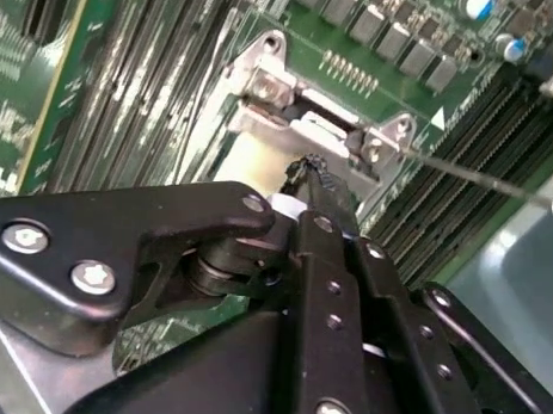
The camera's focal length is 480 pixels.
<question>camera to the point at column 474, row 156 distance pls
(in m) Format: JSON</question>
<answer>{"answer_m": 0.18}</answer>
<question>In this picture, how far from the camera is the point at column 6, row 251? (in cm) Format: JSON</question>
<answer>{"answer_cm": 7}</answer>
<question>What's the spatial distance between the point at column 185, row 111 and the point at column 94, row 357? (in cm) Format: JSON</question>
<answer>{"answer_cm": 11}</answer>
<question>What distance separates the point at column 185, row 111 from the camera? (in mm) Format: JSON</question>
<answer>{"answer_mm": 172}</answer>
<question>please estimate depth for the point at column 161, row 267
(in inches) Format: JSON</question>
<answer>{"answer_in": 4}</answer>
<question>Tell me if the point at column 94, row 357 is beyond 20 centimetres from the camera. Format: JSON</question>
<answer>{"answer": false}</answer>
